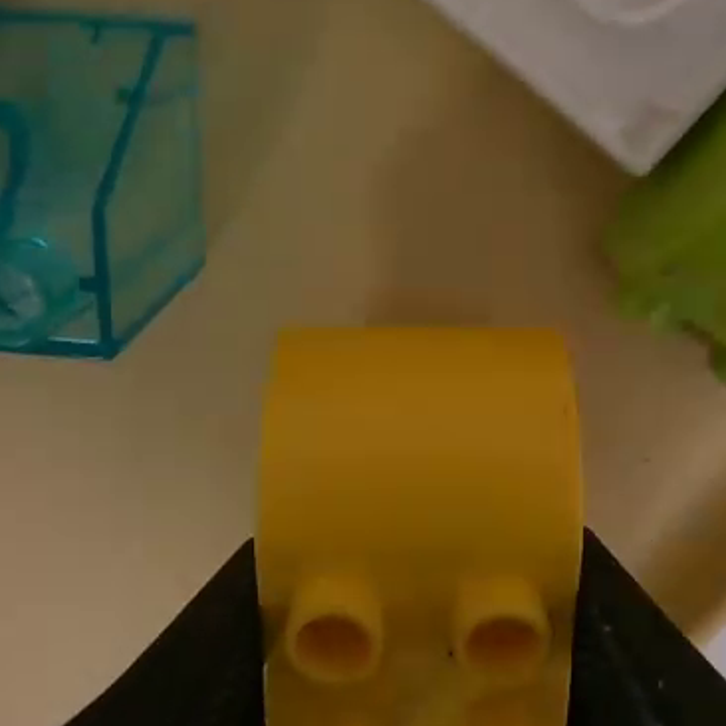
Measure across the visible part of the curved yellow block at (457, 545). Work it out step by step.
Actual size ≈ 3.2 cm
Edges: (254, 545), (582, 545)
Apparent size = 582 - 254 = 328 px
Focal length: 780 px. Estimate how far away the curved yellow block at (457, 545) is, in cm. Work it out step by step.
Distance = focal length * actual size / apparent size = 780 * 3.2 / 328 = 7.6 cm
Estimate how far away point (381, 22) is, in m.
0.094
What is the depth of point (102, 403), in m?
0.114
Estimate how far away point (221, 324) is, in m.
0.109
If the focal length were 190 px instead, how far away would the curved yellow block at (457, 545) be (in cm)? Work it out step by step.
Distance = focal length * actual size / apparent size = 190 * 3.2 / 328 = 1.9 cm
